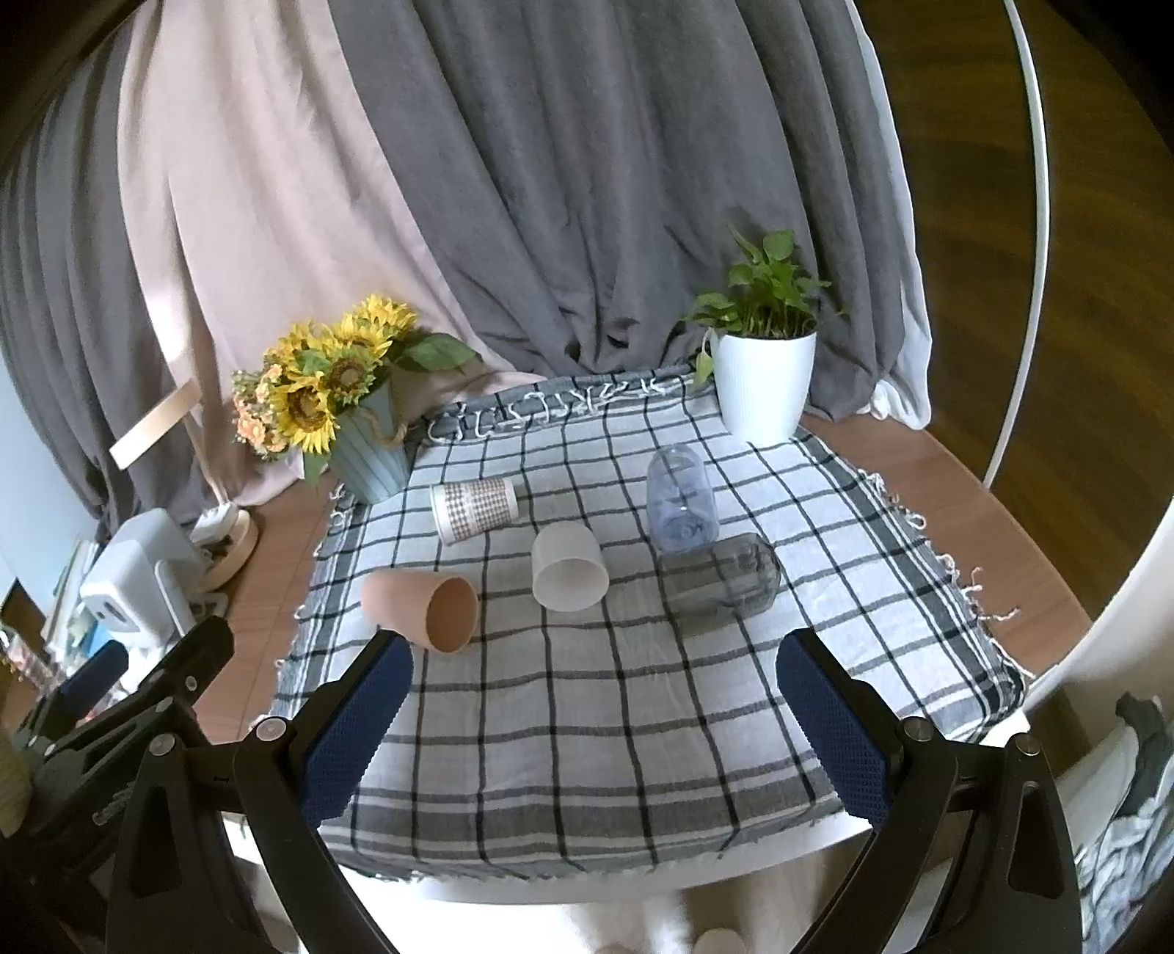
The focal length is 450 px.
What are the coordinates, in m, of the white cup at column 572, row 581 in a camera-centered frame with axes x forward, y right, z up? -> (0.395, -0.018, -0.068)
